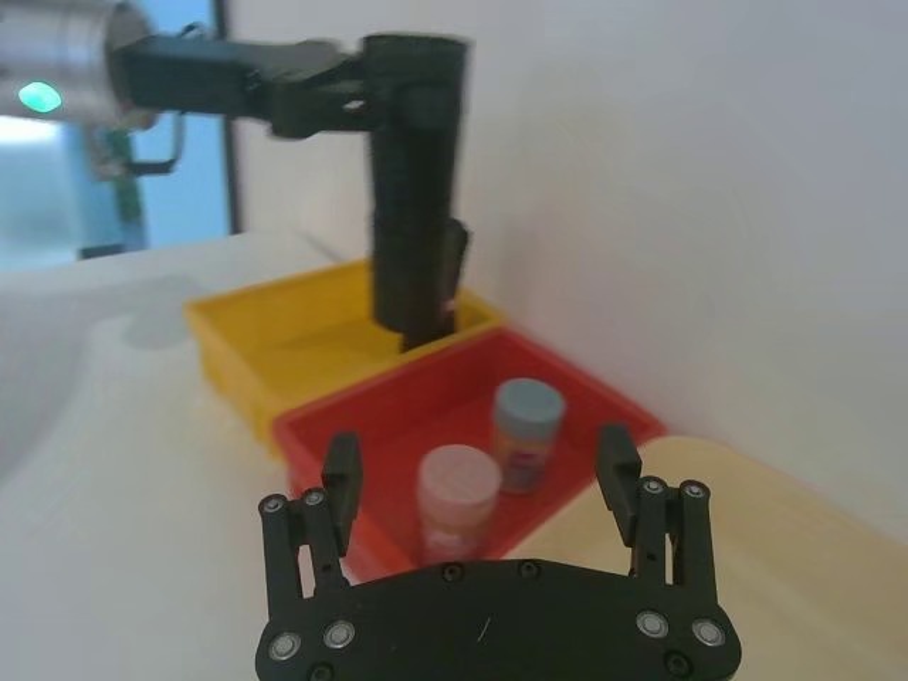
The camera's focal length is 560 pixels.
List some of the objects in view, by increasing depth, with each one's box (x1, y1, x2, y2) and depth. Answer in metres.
1. bottle with pink lid: [417, 444, 502, 563]; 0.328 m
2. bottle with gray lid: [494, 377, 566, 494]; 0.396 m
3. red plastic bin: [274, 329, 665, 580]; 0.459 m
4. yellow plastic bin: [184, 261, 501, 455]; 0.550 m

